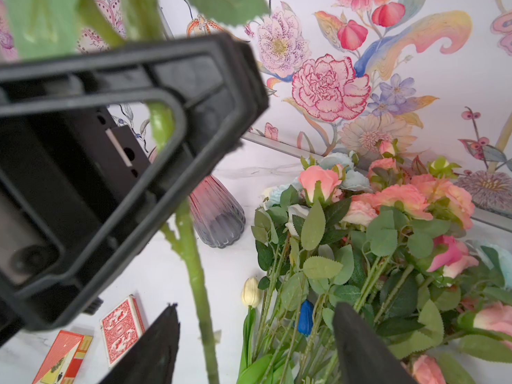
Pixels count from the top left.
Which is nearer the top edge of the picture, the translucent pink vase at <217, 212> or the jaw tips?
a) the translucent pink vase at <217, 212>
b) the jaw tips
a)
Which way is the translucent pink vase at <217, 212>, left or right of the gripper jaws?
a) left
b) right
a)
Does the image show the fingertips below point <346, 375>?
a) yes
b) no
b)
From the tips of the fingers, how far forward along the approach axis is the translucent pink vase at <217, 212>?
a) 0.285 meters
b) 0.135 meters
a)
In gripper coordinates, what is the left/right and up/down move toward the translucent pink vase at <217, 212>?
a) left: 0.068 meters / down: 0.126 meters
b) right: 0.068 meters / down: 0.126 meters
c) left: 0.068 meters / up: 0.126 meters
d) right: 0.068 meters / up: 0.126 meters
a)
